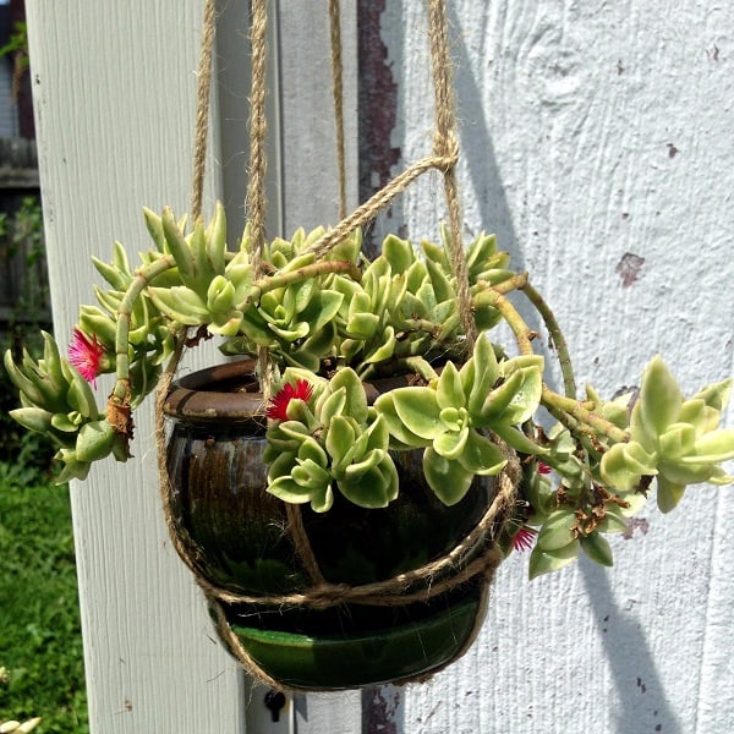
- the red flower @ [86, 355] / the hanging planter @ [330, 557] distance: 6 inches
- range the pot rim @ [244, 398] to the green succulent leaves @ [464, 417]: 4 inches
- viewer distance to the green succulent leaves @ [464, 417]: 21 inches
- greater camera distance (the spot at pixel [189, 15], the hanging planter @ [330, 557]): the spot at pixel [189, 15]
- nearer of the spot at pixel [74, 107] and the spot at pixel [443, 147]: the spot at pixel [443, 147]
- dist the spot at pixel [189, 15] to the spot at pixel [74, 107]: 3 inches
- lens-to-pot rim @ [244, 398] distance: 22 inches
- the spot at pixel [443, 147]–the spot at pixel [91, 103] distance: 11 inches
